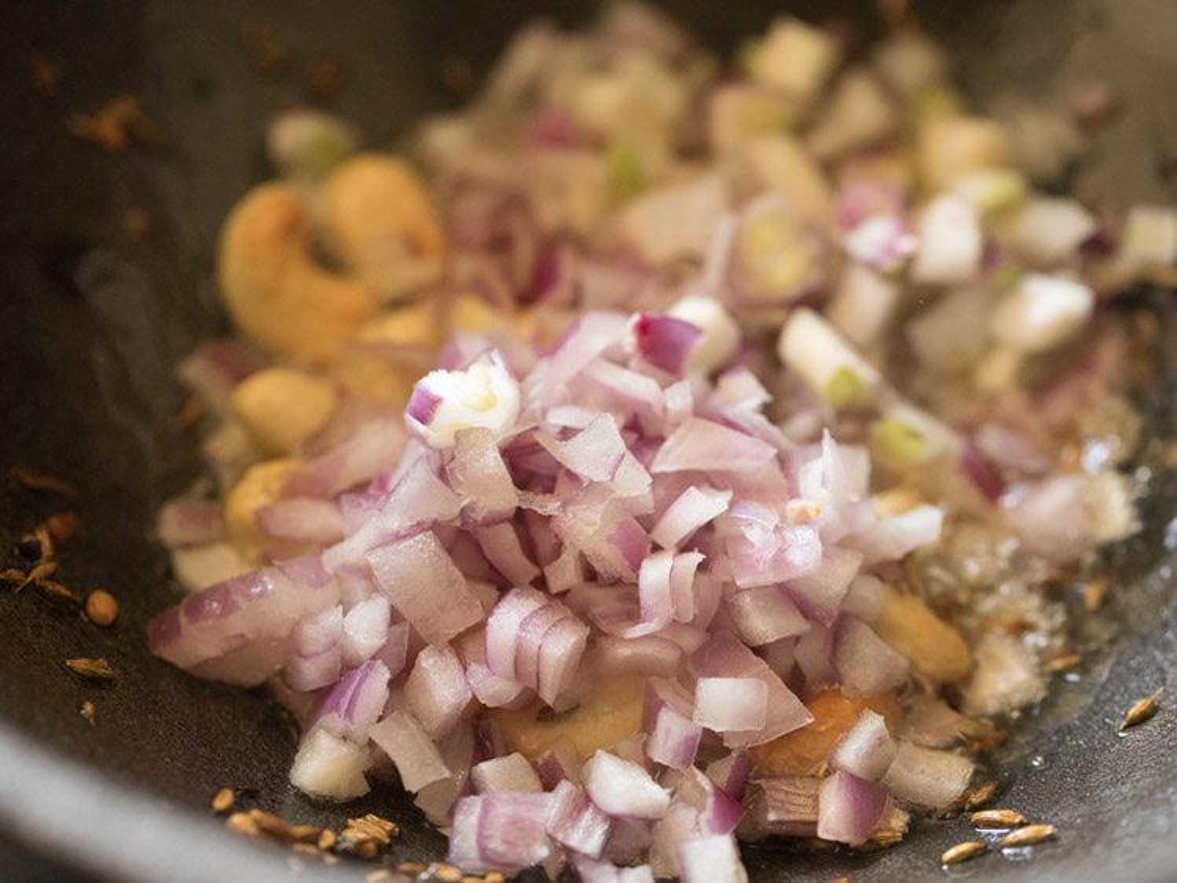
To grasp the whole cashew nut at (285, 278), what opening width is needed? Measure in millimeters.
approx. 13 millimeters
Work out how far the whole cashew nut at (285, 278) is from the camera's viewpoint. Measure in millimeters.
approx. 256 millimeters
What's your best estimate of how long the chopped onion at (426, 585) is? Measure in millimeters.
approx. 12 millimeters
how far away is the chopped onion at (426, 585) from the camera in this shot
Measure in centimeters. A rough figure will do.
approx. 21 centimeters
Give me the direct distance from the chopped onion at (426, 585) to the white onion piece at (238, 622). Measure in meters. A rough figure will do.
approx. 0.02 meters
